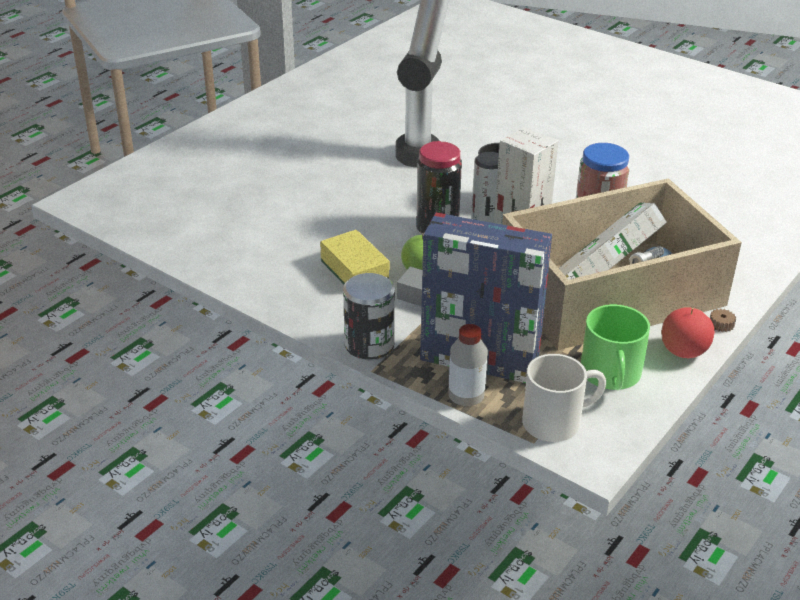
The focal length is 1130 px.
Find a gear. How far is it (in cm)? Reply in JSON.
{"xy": [723, 320], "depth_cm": 171.3}
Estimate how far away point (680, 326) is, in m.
1.628
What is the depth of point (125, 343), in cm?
269.0
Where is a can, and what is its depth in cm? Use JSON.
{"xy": [369, 316], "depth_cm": 160.2}
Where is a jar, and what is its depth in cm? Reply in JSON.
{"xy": [437, 182], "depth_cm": 184.0}
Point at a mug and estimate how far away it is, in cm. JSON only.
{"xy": [557, 407], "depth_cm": 148.5}
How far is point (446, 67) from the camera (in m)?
2.443
